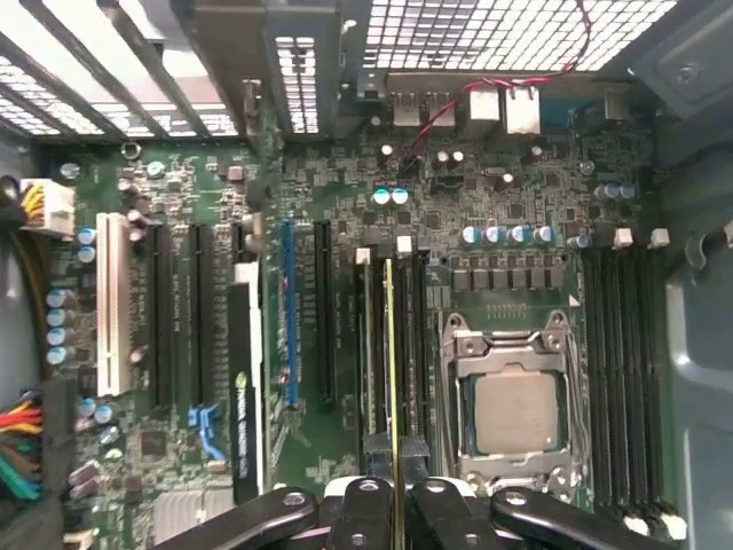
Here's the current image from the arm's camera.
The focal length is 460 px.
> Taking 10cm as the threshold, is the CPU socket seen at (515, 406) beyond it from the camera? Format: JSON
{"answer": true}
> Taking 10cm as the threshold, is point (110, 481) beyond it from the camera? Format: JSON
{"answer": true}
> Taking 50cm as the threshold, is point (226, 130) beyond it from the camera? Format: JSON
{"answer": false}
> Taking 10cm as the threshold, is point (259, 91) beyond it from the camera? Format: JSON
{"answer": true}
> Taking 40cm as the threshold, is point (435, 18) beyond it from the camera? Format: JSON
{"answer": false}
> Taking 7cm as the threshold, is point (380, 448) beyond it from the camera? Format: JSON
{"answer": true}
